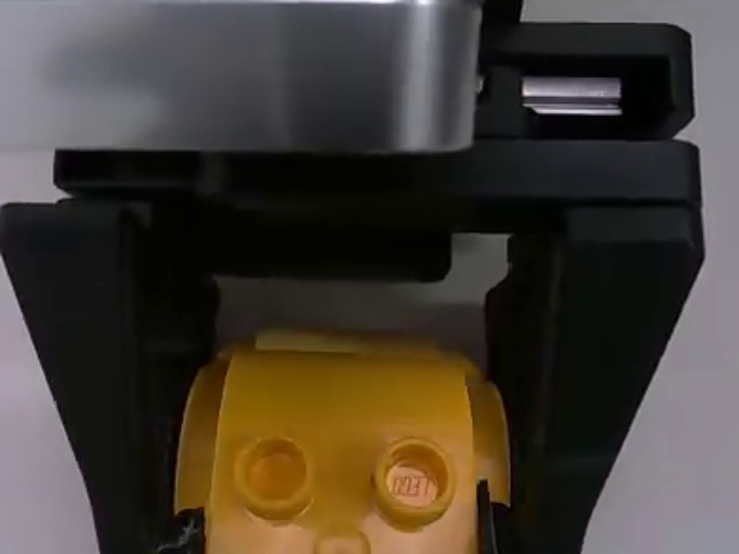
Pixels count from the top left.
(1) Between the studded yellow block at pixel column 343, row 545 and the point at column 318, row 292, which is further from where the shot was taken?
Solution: the point at column 318, row 292
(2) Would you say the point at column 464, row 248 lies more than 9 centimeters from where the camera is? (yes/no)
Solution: yes
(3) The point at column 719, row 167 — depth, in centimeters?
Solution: 20.3 centimeters
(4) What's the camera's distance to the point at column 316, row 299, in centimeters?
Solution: 17.5 centimeters
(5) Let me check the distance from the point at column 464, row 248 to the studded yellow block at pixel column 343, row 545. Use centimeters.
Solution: 10.9 centimeters
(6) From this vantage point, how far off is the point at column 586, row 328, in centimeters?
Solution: 10.0 centimeters
